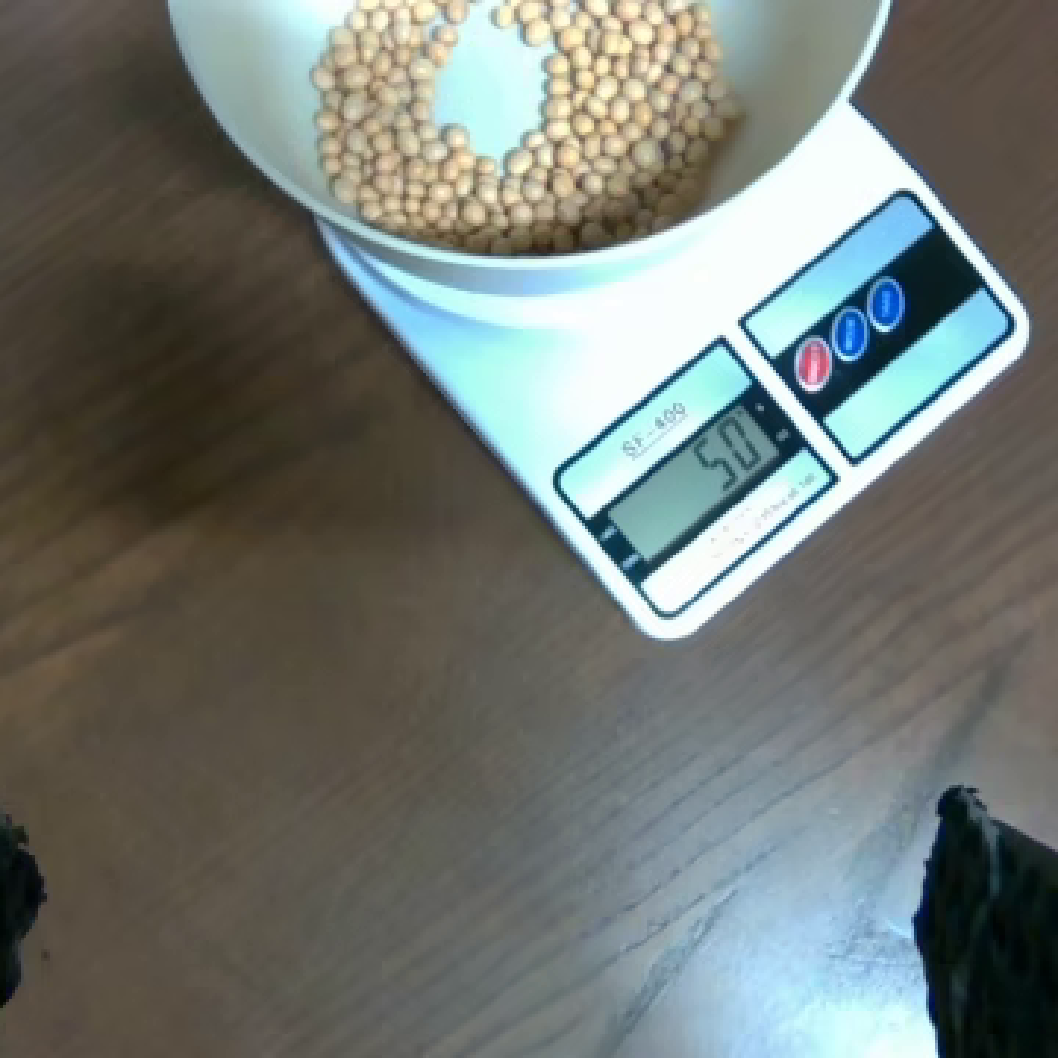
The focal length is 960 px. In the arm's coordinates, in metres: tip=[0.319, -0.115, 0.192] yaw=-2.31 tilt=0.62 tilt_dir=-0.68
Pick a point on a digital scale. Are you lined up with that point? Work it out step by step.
Digital scale: at (695, 398)
Where the gripper would land, going straight down: (510, 743)
Offset right in the image ≈ 0.055 m
Offset up in the image ≈ 0.103 m
Image right, in the arm's axes = (cos(yaw), sin(yaw)) = (cos(-2.31), sin(-2.31)) = (-0.674, -0.739)
Image up, in the arm's axes = (-sin(yaw), cos(yaw)) = (0.739, -0.674)
Move = offset right × image right + offset up × image up = 0.055 × (-0.674, -0.739) + 0.103 × (0.739, -0.674) = (0.039, -0.110) m
Target = tip + move = (0.319, -0.115) + (0.039, -0.110) = (0.358, -0.225) m
Distance to move = √(0.039² + (-0.110)²) = 0.117 m
Lined up (within 0.02 m)? 0.117 ≥ 0.02, so no
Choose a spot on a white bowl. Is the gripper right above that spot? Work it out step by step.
White bowl: at (812, 45)
Where the gripper would land, going straight down: (510, 743)
Offset right in the image ≈ 0.076 m
Offset up in the image ≈ 0.175 m
Image right, in the arm's axes = (cos(yaw), sin(yaw)) = (cos(-2.31), sin(-2.31)) = (-0.674, -0.739)
Image up, in the arm's axes = (-sin(yaw), cos(yaw)) = (0.739, -0.674)
Move = offset right × image right + offset up × image up = 0.076 × (-0.674, -0.739) + 0.175 × (0.739, -0.674) = (0.078, -0.174) m
Target = tip + move = (0.319, -0.115) + (0.078, -0.174) = (0.397, -0.289) m
Distance to move = √(0.078² + (-0.174)²) = 0.191 m
Lined up (within 0.02 m)? 0.191 ≥ 0.02, so no
